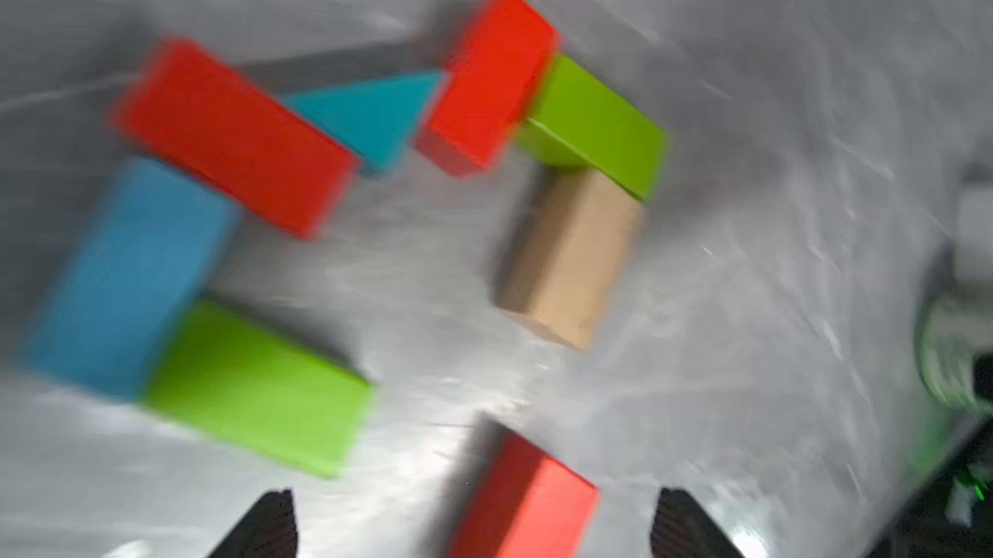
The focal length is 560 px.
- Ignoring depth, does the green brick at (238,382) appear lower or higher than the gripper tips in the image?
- The green brick at (238,382) is higher in the image.
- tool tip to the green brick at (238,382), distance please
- The green brick at (238,382) is 0.096 m away.
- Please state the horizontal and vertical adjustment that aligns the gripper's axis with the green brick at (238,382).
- Shift 0.073 m to the left and 0.026 m down.
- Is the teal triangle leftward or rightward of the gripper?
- From what I can see, left.
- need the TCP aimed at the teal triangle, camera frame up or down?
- Shift up, then it points at the teal triangle.
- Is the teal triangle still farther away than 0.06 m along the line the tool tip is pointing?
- yes
